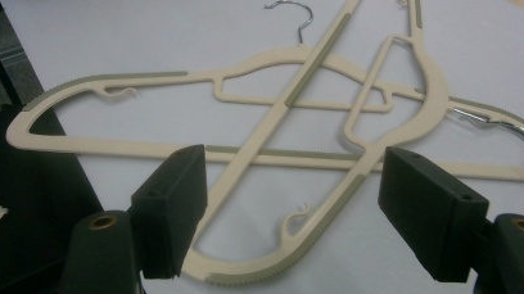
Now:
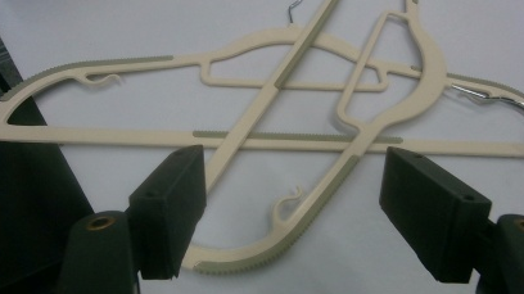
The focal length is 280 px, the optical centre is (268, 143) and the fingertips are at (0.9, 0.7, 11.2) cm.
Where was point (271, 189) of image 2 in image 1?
[280, 205]
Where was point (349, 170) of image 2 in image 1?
[355, 188]
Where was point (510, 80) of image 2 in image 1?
[510, 106]
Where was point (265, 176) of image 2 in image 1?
[274, 192]
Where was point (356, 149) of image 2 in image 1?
[362, 168]
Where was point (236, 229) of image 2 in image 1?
[246, 242]
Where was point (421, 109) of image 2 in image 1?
[425, 131]
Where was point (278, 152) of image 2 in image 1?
[287, 168]
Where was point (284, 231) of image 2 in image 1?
[292, 246]
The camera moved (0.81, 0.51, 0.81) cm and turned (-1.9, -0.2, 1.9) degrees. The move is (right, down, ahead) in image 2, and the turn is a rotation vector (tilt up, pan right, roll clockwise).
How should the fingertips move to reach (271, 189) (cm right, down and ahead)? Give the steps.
In image 1: (280, 205)
Lens distortion: small
Without the rotation = (280, 205) rotated by (1.9, 0.2, -1.9) degrees = (283, 195)
Disparity in x = 283 - 271 = 12 px
Pixels from centre = 283 - 268 = 15 px
Depth = (focal length · move right - pixels from centre · move ahead) / disparity = (280 · 0.81 - 15 · 0.81) / 12 = (226.8 - 12.15) / 12 = 214.65 / 12 = 17.9 cm
Right of the camera = (x - centre x) · depth / focal length = (271 - 268) · 17.9 / 280 = 0.2 cm
Down from the camera = (y - centre y) · depth / focal length = (189 - 143) · 17.9 / 280 = 2.9 cm
Offset = (right, down, depth) - fingertips = (0.2, 2.9, 17.9) - (0.9, 0.7, 11.2) = (-0.7, 2.2, 6.7) cm
Is that point where the fingertips would close? no
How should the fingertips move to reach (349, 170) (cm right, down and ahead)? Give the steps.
In image 1: (355, 188)
Lens distortion: small
Without the rotation = (355, 188) rotated by (1.9, 0.2, -1.9) degrees = (357, 176)
Disparity in x = 357 - 349 = 8 px, too small to triangulate
Depth by eye ≈ 18.5 cm
Right of the camera = (x - centre x) · depth / focal length = (349 - 268) · 18.5 / 280 = 5.4 cm
Down from the camera = (y - centre y) · depth / focal length = (170 - 143) · 18.5 / 280 = 1.8 cm
Offset = (right, down, depth) - fingertips = (5.4, 1.8, 18.5) - (0.9, 0.7, 11.2) = (4.5, 1.1, 7.3) cm
Is that point where the fingertips would close? no
